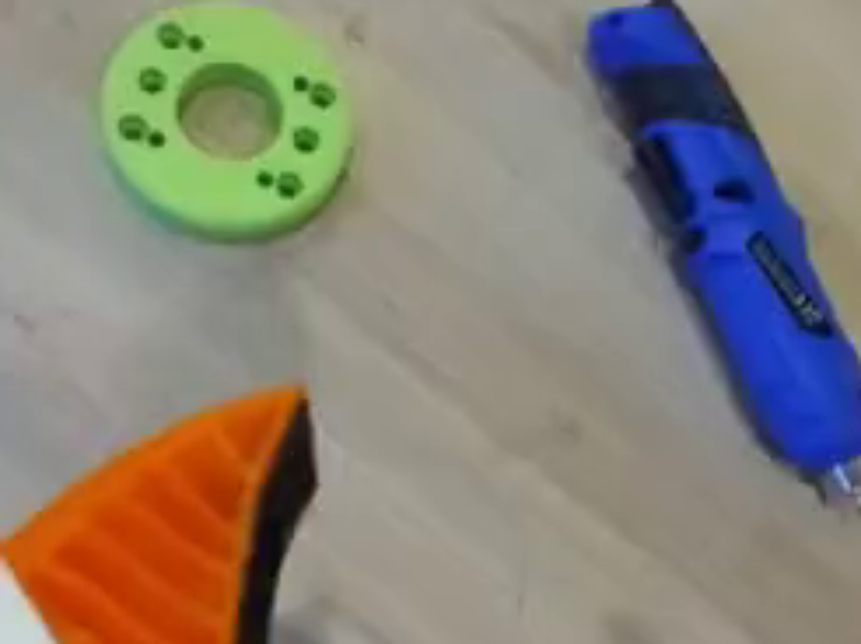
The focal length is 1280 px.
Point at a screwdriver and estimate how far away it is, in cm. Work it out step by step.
Pixel: (729, 246)
Endpoints: (634, 8), (849, 503)
Size in the image = √((849 - 634)² + (503 - 8)²) = 540 px
Actual size ≈ 22.0 cm
Distance from the camera = focal length × actual size / size in the image = 1280 × 22.0 / 540 = 52.1 cm
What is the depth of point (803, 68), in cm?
57.0
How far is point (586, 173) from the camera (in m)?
0.525
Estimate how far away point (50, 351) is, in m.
0.444
